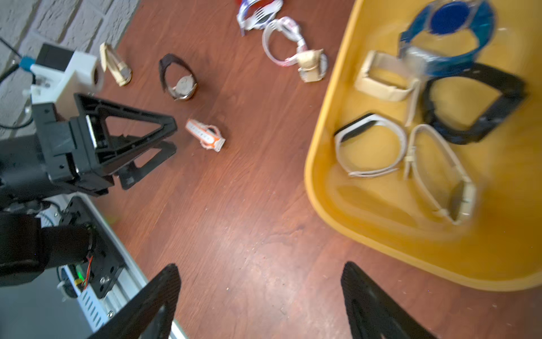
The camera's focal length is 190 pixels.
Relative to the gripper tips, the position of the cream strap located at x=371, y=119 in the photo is higher.
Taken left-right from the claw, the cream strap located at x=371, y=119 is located 11.4 centimetres right.
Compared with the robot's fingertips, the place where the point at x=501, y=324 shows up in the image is lower.
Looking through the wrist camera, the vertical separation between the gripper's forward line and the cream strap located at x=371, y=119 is 4.0 centimetres up.
